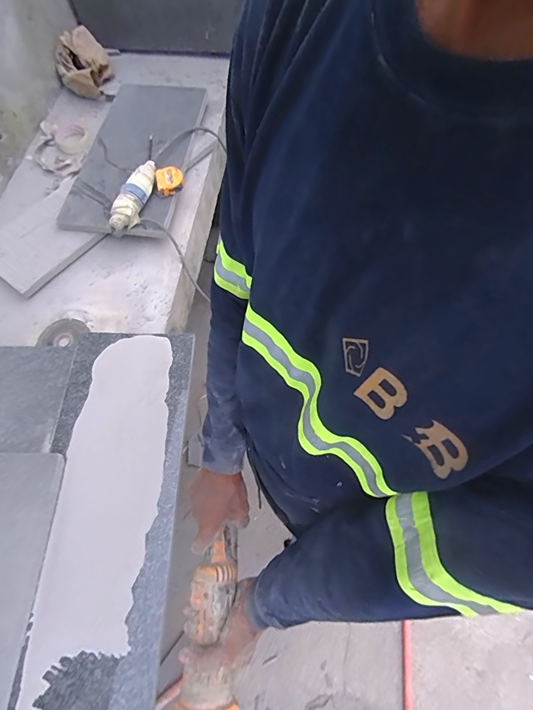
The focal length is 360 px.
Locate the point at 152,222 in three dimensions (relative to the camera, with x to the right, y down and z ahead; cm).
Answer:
(-24.3, -28.3, 76.2)

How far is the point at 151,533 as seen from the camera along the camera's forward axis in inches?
21.00

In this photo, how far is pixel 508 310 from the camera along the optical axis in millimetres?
138

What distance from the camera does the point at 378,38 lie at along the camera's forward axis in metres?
0.149

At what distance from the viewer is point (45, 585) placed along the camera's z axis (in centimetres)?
50.5

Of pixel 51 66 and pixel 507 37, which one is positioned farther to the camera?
pixel 51 66

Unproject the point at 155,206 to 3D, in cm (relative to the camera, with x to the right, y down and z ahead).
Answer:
(-24.3, -32.5, 78.5)

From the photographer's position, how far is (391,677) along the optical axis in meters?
1.072

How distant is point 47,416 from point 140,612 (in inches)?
13.28

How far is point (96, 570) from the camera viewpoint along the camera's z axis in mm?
513

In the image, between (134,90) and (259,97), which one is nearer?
(259,97)

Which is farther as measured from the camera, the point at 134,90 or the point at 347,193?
the point at 134,90

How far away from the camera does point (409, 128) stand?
148mm

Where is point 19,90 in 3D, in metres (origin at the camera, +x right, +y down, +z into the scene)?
(-0.608, -0.651, 0.881)

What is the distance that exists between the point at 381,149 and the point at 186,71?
1.243m

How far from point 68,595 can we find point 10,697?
11.8cm

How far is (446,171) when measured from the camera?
0.458 ft

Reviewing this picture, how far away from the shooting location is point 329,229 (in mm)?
201

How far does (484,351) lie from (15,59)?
1.226 m

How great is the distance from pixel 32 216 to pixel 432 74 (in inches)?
35.76

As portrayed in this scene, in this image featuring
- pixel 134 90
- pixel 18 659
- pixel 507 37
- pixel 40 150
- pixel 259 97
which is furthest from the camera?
pixel 134 90

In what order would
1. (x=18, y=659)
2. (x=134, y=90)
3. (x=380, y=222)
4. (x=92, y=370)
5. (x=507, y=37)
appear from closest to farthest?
1. (x=507, y=37)
2. (x=380, y=222)
3. (x=18, y=659)
4. (x=92, y=370)
5. (x=134, y=90)

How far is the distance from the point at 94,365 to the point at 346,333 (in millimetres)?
562
